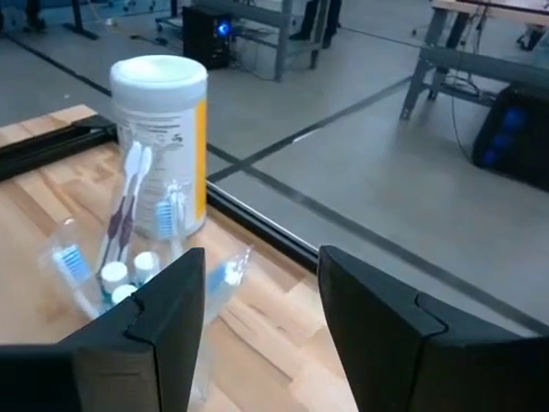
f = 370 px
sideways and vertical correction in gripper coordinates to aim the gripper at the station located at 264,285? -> 26 mm to the right; 195 mm down
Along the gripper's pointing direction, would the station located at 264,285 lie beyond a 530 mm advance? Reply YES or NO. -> NO
